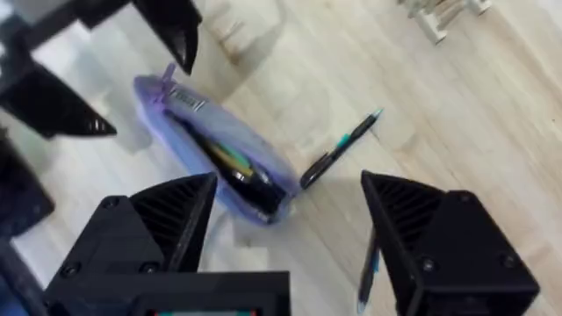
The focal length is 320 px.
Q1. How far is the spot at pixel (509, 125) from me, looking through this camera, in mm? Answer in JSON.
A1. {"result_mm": 406}

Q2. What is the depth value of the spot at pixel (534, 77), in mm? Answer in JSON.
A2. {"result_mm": 410}

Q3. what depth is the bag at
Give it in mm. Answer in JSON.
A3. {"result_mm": 369}

